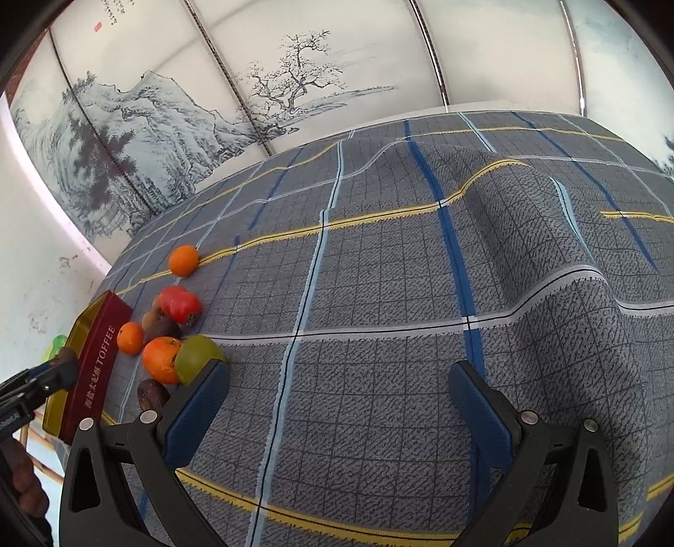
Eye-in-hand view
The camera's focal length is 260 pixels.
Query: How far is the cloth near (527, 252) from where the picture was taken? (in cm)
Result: About 10.1 cm.
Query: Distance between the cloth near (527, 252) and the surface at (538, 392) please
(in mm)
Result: About 66 mm.
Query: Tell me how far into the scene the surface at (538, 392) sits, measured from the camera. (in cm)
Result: About 8.1 cm.
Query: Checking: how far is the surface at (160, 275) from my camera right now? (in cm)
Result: About 32.7 cm.
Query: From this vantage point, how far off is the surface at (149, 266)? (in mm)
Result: About 378 mm.
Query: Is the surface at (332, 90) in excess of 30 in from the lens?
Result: No.
